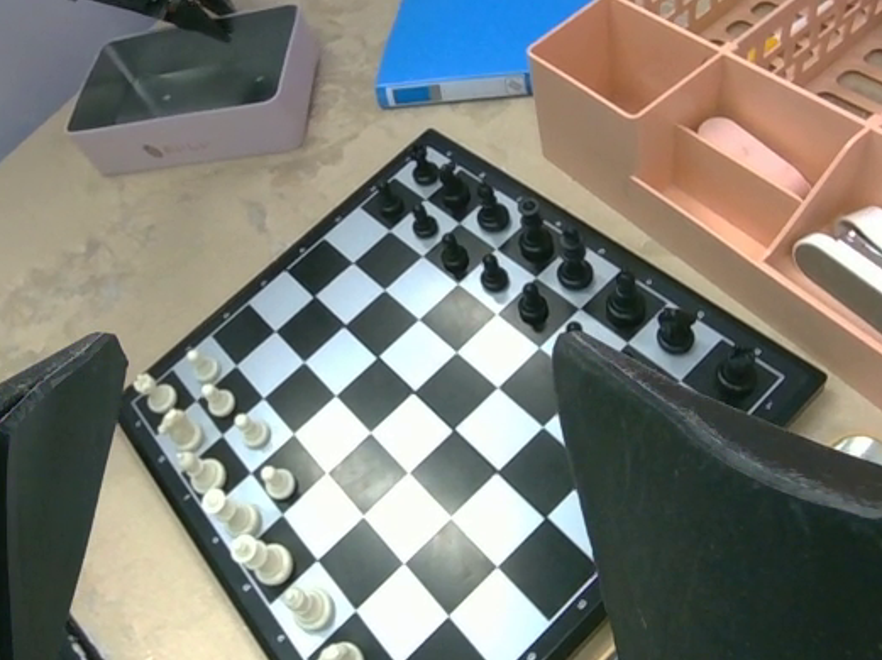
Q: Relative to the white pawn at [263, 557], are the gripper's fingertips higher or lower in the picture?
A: Higher
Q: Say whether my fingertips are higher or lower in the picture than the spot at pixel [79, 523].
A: Higher
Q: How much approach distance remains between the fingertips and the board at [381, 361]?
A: 14.0 cm
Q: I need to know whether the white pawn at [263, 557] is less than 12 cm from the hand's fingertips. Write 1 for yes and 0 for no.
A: 0
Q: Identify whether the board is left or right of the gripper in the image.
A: Right
